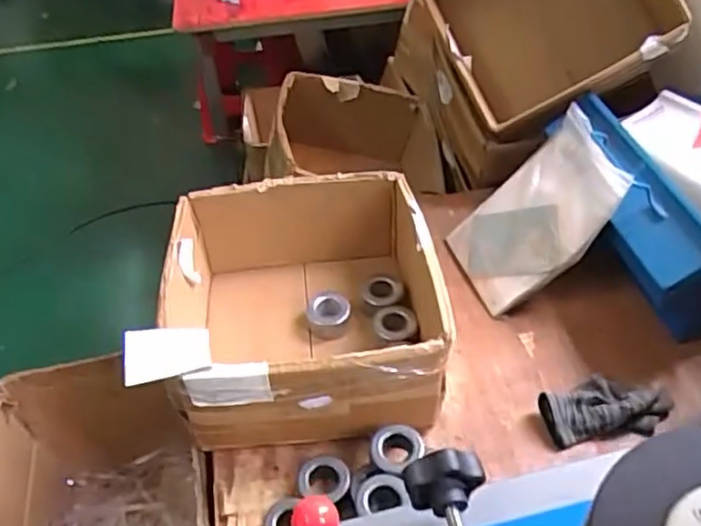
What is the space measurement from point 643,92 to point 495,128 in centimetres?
32.5

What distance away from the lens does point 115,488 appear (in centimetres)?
107.8

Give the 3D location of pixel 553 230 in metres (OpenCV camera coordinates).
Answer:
(0.288, -0.046, 0.923)

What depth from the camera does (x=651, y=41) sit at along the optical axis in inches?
36.30

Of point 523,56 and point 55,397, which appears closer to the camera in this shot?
point 55,397

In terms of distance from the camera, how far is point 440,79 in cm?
126.9

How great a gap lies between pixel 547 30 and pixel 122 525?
119.3 cm

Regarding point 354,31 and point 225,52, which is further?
point 225,52

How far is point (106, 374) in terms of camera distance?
0.932m

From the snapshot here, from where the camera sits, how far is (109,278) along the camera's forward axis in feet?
6.934

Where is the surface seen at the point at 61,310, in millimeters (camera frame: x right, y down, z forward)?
(-892, 148, 2004)

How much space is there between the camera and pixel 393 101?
1.381 m

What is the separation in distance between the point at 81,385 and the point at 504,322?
62.5 centimetres

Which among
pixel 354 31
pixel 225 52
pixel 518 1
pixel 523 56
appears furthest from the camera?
pixel 225 52

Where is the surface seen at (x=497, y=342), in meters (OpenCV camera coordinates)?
(0.212, 0.115, 0.936)

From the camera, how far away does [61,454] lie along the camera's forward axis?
1023 millimetres

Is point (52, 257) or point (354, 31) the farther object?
point (52, 257)

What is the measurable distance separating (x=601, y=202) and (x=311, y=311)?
42.0cm

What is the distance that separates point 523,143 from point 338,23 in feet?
2.527

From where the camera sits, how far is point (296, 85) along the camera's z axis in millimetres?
1378

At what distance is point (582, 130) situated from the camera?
908 millimetres

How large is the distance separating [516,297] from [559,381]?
131 millimetres

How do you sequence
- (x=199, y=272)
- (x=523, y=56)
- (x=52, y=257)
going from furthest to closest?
(x=52, y=257) → (x=523, y=56) → (x=199, y=272)
